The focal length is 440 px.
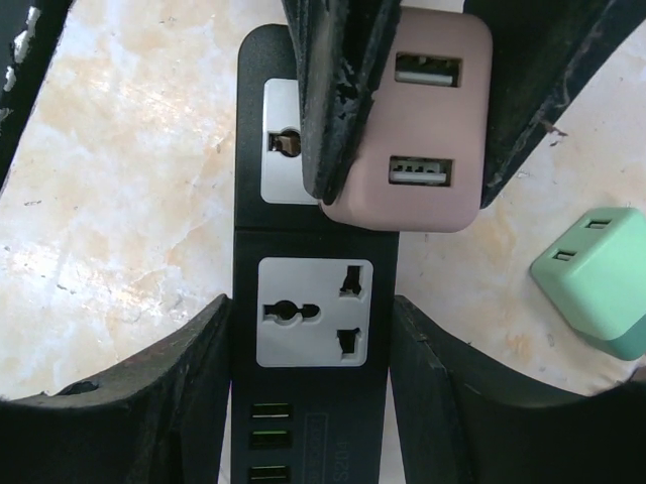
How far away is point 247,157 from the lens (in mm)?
119

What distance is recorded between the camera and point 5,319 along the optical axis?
15.9cm

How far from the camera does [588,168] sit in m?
0.177

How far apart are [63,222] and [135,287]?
1.36 inches

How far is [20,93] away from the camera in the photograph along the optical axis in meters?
0.151

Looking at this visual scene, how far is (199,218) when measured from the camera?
162 mm

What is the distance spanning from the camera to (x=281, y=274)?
0.413ft

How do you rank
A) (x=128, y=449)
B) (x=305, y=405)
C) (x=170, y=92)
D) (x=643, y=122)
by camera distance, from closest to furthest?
1. (x=128, y=449)
2. (x=305, y=405)
3. (x=170, y=92)
4. (x=643, y=122)

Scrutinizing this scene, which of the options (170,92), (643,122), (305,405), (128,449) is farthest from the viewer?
(643,122)

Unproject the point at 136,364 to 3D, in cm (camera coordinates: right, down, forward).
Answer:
(-3.8, 2.5, 8.8)

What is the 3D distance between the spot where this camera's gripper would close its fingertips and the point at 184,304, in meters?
0.053

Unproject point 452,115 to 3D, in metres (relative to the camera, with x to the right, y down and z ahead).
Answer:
(0.023, -0.023, 0.078)

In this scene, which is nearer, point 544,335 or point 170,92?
point 170,92

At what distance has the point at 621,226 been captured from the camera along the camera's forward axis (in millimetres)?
155

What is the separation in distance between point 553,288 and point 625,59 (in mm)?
98

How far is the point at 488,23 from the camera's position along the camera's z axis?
81 mm

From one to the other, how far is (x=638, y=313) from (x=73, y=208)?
209 mm

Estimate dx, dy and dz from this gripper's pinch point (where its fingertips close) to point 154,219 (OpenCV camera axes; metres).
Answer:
(-0.060, -0.030, 0.012)

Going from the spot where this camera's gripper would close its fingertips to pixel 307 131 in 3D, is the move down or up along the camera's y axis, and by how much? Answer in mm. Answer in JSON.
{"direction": "up", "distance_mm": 43}

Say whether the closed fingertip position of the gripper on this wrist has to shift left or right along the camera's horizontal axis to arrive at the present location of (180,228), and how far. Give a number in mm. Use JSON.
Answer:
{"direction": "left", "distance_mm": 51}

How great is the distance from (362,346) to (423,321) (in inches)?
1.02

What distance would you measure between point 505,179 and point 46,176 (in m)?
0.152

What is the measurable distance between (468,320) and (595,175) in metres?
0.079

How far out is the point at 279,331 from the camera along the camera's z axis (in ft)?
0.423

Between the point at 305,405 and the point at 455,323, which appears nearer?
the point at 305,405

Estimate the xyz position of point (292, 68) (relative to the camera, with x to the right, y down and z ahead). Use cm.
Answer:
(-0.8, -4.6, 11.5)
